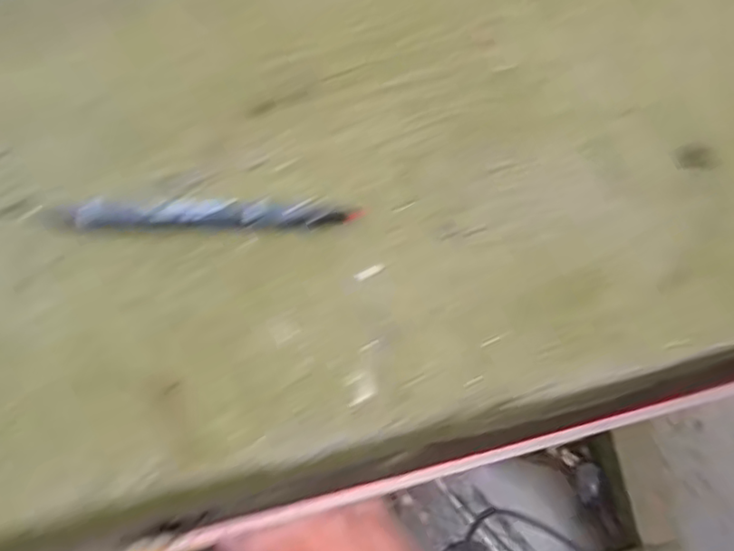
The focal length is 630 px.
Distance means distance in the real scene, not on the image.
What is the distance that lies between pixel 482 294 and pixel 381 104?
0.289 feet

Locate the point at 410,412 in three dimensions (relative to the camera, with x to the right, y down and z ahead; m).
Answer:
(0.015, 0.049, 0.222)

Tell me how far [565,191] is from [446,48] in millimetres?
80

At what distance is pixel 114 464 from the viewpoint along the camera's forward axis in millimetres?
217

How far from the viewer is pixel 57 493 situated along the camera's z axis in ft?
0.70

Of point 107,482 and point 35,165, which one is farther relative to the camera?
point 35,165

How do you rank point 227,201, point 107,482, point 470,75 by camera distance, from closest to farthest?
point 107,482, point 227,201, point 470,75

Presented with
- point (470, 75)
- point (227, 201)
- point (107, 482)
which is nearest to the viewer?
point (107, 482)

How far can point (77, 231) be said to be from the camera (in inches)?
9.25

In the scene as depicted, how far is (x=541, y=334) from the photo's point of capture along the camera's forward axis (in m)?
0.23

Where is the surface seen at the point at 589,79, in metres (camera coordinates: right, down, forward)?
(0.092, -0.081, 0.260)

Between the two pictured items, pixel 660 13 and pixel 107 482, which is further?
pixel 660 13

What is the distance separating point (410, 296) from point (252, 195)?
0.07 meters

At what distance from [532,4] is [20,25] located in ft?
0.73

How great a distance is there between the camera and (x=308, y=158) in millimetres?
247

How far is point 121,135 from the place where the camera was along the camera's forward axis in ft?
0.85

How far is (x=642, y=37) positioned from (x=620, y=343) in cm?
13.2

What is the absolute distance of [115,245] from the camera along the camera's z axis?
0.23 meters

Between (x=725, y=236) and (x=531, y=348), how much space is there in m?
0.09

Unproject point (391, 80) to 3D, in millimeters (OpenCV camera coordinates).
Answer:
(10, -81, 260)

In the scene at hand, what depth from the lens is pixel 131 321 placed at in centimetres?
22.6

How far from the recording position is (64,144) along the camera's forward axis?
25.6cm

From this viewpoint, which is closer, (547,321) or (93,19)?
(547,321)
